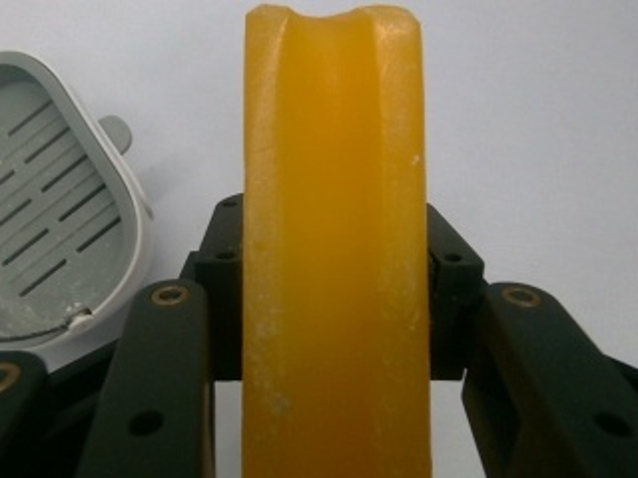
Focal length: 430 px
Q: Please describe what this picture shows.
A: The picture shows a yellow-orange bar with a grooved face between the dark jaws of a gripper, above a white surface with a slotted grey dish on the left.
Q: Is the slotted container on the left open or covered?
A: Open, without a cover.
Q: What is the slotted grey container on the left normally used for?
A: It appears to be a soap dish, which is normally used to hold a bar of soap and let water drain away.
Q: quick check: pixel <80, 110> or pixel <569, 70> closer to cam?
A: Pixel <80, 110>.
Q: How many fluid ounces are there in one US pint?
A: There are 16 US fluid ounces in one US pint.
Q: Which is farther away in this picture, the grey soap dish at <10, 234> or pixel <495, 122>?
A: Pixel <495, 122>.
